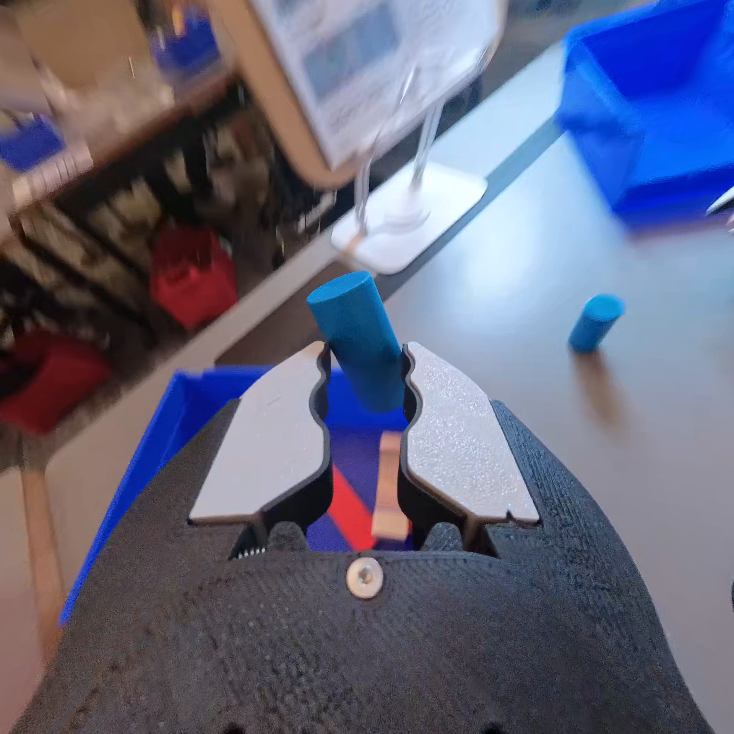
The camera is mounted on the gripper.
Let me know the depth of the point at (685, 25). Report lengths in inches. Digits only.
17.4

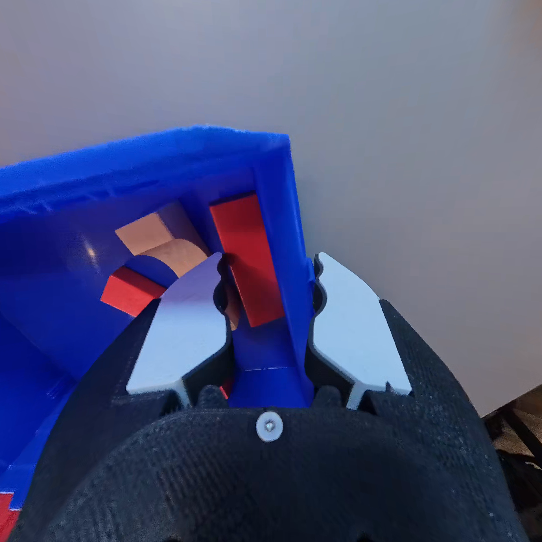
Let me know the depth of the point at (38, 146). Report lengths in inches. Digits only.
5.6

